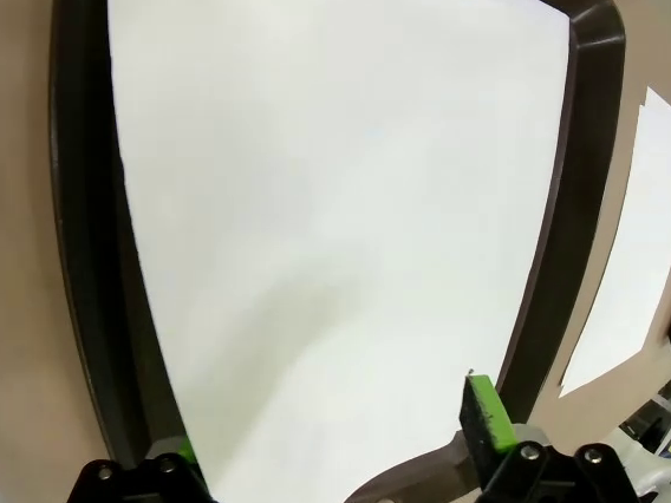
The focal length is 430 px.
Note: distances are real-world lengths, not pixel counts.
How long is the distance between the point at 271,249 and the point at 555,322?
0.213 metres

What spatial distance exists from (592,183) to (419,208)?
5.10 inches

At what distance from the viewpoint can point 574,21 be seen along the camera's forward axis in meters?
0.208

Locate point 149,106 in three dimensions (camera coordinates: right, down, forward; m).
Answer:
(-0.066, -0.052, 0.137)

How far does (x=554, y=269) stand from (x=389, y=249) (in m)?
0.139

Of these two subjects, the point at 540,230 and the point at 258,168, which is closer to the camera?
the point at 258,168

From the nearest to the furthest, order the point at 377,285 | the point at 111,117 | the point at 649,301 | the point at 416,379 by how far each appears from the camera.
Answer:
the point at 111,117
the point at 377,285
the point at 416,379
the point at 649,301

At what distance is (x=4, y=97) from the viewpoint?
10.9 centimetres

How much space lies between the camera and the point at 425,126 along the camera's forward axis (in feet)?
0.629

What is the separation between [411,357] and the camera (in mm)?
246

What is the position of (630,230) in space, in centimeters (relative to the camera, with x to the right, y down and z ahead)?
(27.9, -2.3, 33.6)

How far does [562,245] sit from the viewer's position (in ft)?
0.853

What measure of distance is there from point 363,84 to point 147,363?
0.503 feet

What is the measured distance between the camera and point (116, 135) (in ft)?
0.445

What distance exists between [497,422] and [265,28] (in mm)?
155

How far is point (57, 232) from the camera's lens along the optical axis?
12.8cm

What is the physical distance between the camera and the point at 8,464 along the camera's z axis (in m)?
0.153

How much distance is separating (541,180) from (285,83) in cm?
17.2

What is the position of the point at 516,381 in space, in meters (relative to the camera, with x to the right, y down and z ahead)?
(0.142, 0.101, 0.302)

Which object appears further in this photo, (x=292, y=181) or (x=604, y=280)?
(x=604, y=280)

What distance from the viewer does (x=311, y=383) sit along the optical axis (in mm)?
219

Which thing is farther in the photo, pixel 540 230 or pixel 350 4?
pixel 540 230

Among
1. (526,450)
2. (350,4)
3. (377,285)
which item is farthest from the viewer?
(377,285)
